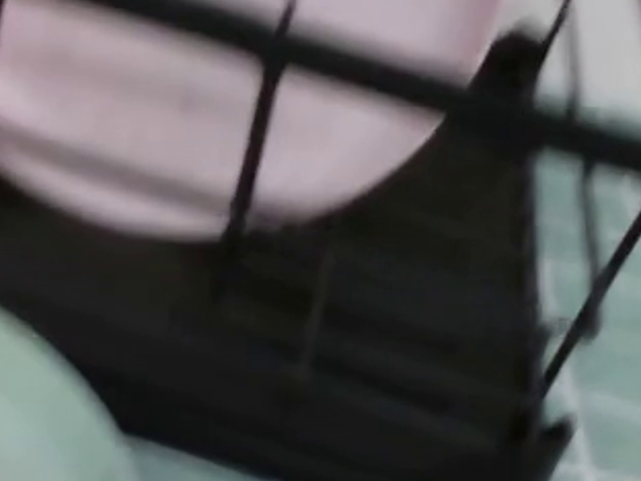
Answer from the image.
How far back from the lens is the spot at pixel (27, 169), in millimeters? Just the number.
370
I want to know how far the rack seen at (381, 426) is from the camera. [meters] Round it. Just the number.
0.35
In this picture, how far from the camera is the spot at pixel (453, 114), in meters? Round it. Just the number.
0.26
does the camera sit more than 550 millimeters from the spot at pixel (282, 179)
no
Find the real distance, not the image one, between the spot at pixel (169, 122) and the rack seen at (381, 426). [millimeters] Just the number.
110
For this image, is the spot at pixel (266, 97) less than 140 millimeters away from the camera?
no
